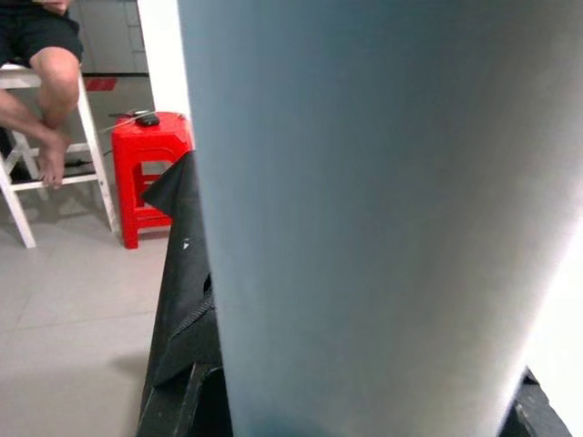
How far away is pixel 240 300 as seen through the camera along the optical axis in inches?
2.15

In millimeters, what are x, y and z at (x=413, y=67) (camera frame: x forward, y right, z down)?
(36, 12, -14)

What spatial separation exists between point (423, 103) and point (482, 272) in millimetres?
22

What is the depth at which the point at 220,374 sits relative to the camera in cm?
6.5

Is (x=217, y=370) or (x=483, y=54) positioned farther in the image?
(x=217, y=370)

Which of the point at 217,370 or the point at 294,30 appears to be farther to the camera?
the point at 217,370

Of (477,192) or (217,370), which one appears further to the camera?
(217,370)

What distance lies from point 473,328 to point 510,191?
0.064 feet

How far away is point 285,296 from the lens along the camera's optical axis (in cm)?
5.0

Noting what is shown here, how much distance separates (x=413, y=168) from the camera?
4.0 centimetres

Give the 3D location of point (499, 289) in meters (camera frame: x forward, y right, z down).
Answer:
(0.047, 0.026, 0.010)

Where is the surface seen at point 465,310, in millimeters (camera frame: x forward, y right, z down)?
(48, 22, 13)

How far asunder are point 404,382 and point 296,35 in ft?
0.16

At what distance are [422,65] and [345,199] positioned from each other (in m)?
0.01

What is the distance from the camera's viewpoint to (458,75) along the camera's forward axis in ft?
0.12

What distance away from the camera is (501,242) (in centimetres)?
4.4

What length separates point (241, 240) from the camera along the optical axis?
0.05 meters

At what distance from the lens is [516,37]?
0.117 feet

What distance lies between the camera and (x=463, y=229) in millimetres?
42

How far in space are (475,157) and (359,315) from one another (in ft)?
0.08

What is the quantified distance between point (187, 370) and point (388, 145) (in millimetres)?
52
